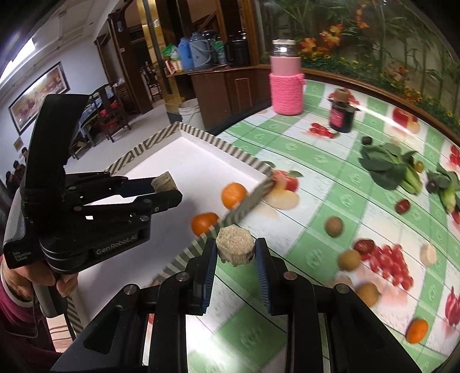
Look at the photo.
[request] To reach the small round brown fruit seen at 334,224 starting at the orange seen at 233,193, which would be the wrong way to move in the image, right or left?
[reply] left
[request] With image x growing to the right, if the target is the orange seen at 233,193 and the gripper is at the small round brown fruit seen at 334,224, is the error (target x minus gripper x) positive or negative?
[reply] negative
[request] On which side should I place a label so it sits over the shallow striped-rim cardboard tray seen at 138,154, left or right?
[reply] left
